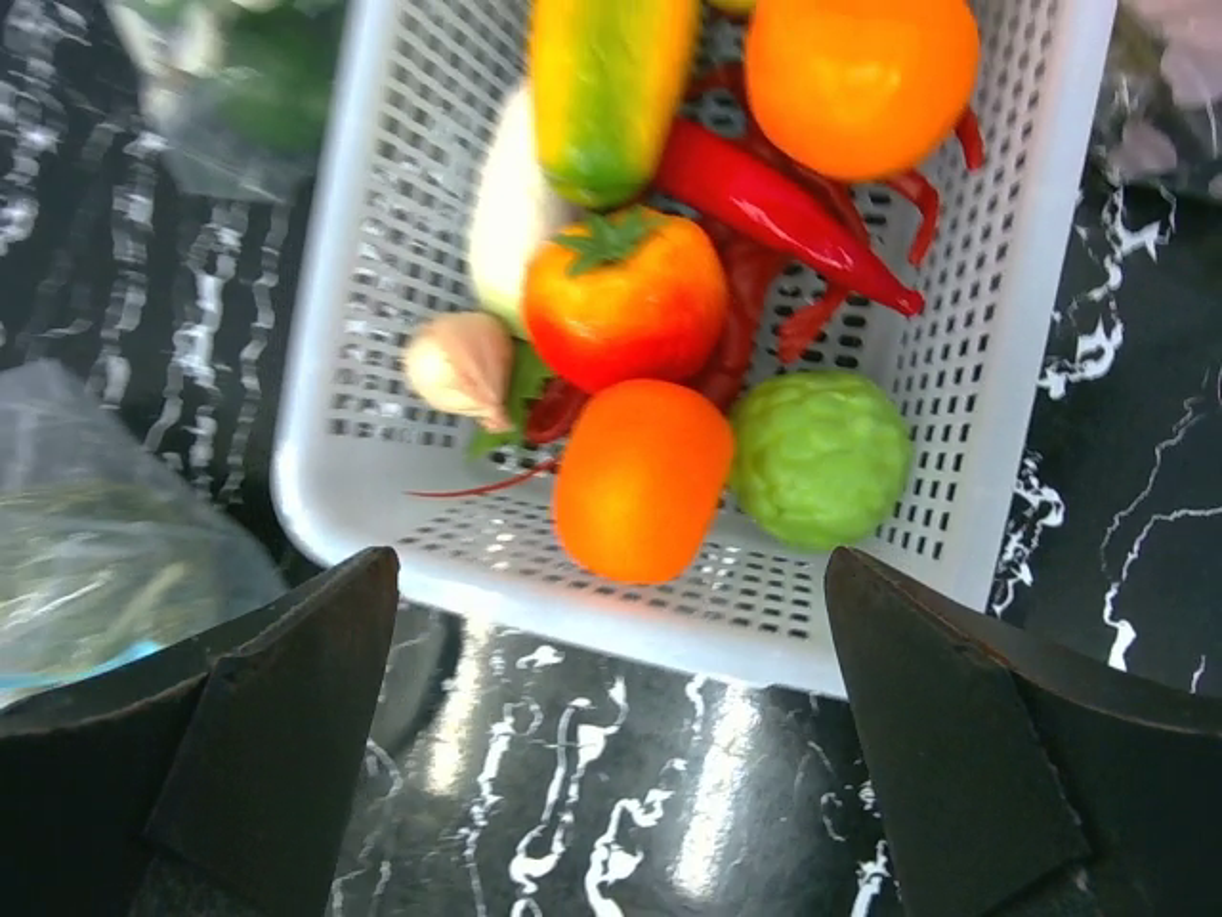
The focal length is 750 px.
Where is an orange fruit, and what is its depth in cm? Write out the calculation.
Location: (652, 444)
Edges: (609, 578), (671, 382)
Size in the image = √((671 − 609)² + (578 − 382)²) = 206 px
True size ≈ 7.3 cm
Distance = focal length × true size / size in the image = 750 × 7.3 / 206 = 26.6 cm
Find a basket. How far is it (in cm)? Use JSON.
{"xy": [430, 65], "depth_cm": 31.4}
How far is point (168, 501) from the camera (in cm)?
36.4
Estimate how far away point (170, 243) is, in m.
0.432
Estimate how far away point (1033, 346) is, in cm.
23.8
